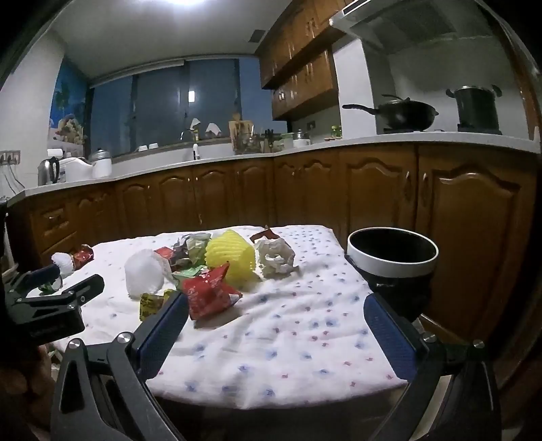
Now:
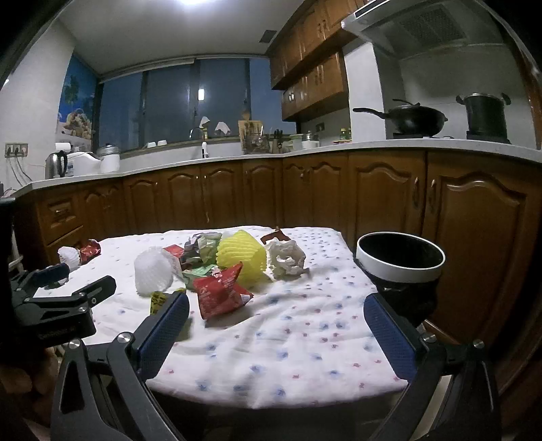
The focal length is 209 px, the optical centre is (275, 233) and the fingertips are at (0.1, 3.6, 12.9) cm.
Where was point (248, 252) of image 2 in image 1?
[236, 251]
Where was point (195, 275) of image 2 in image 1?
[184, 277]
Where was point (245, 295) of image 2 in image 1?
[234, 294]
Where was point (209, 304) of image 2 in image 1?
[198, 304]
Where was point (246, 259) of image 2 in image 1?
[234, 259]
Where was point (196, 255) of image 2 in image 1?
[185, 256]
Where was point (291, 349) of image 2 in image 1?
[280, 348]
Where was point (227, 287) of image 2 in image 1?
[214, 287]
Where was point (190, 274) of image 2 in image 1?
[180, 276]
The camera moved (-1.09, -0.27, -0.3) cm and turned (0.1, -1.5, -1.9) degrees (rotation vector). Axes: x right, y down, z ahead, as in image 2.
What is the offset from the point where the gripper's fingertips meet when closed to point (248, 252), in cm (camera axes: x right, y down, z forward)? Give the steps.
Same point in image 1: (236, 251)
Lens distortion: small
With the camera's turn undone = (236, 251) rotated by (-0.1, 1.5, 1.9) degrees = (241, 250)
Disparity in x = 241 − 248 = -7 px, too small to triangulate
Depth ≈ 32.6 cm
Right of the camera = (x − centre x) × depth ÷ focal length = (248 − 275) × 32.6 ÷ 209 = -4.2 cm
Down from the camera = (y − centre y) × depth ÷ focal length = (252 − 233) × 32.6 ÷ 209 = 3.0 cm
Offset = (right, down, depth) − fingertips = (-4.2, 3.0, 32.6) − (0.1, 3.6, 12.9) = (-4.3, -0.6, 19.7) cm
Between the fingers? no
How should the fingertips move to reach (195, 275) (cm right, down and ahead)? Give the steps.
Same point in image 1: (184, 277)
Lens distortion: small
With the camera's turn undone = (184, 277) rotated by (-0.1, 1.5, 1.9) degrees = (189, 274)
Disparity in x = 189 − 195 = -6 px, too small to triangulate
Depth ≈ 32.1 cm
Right of the camera ≈ -13.2 cm
Down from the camera ≈ 7.0 cm
Offset = (right, down, depth) − fingertips = (-13.2, 7.0, 32.1) − (0.1, 3.6, 12.9) = (-13.3, 3.4, 19.2) cm
Between the fingers? no
